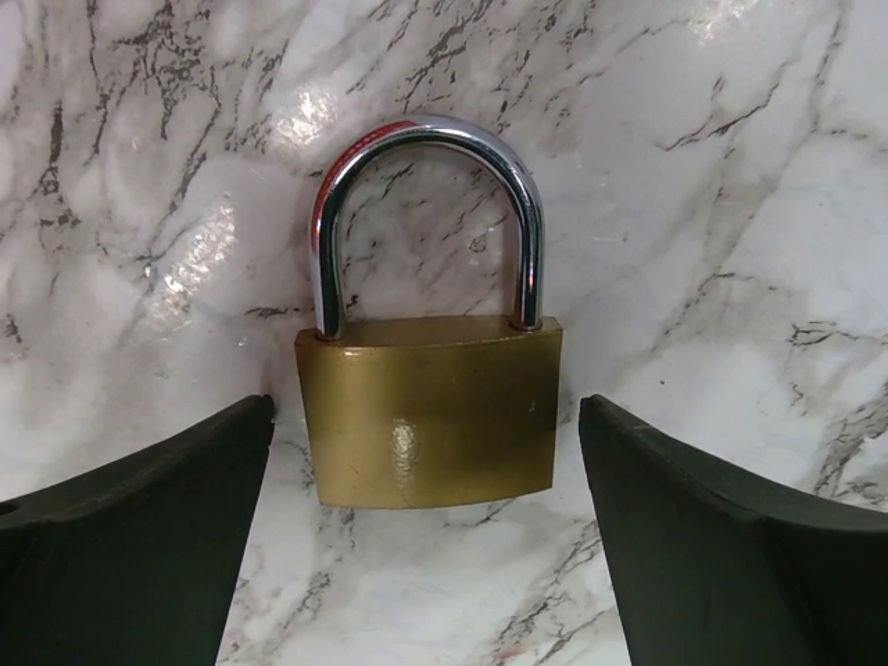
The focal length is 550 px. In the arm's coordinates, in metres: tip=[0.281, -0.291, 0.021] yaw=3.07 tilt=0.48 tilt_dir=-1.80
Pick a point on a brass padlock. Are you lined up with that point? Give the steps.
Brass padlock: pixel (433, 410)
Going straight down, the gripper lands at: (424, 408)
Gap right in the image ≈ 0.002 m
Gap up in the image ≈ 0.006 m
Image right, in the arm's axes = (cos(yaw), sin(yaw)) = (cos(3.07), sin(3.07)) = (-0.997, 0.072)
Image up, in the arm's axes = (-sin(yaw), cos(yaw)) = (-0.072, -0.997)
Move = gap right × image right + gap up × image up = 0.002 × (-0.997, 0.072) + 0.006 × (-0.072, -0.997) = (-0.002, -0.006) m
Target = tip + move = (0.281, -0.291) + (-0.002, -0.006) = (0.279, -0.297) m
Length of the move = √((-0.002)² + (-0.006)²) = 0.006 m
Lined up (within 0.02 m)? 0.006 < 0.02, so yes
